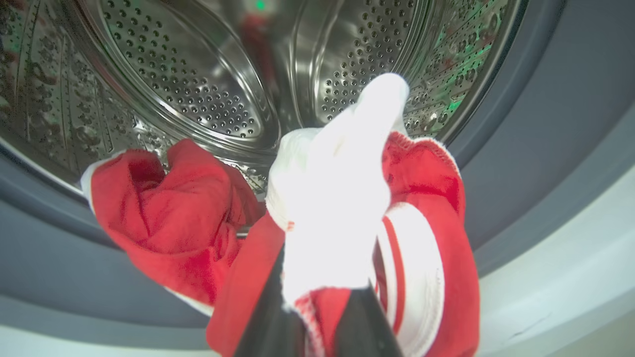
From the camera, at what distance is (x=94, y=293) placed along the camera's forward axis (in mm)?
145

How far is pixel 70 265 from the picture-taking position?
0.482 ft

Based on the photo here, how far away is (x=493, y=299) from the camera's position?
0.13 metres

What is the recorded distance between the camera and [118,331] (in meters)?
0.14

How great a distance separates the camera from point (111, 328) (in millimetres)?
138

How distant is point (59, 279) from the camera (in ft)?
0.45

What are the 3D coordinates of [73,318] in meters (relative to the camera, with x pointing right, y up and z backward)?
(-0.139, -0.083, -0.131)

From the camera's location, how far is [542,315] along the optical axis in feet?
0.43

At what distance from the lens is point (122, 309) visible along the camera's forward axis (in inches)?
5.82

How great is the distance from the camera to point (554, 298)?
12.4 centimetres

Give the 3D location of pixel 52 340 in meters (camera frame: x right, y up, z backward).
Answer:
(-0.141, -0.089, -0.119)

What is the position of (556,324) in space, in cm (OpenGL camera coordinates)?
(13.7, -8.6, -13.0)
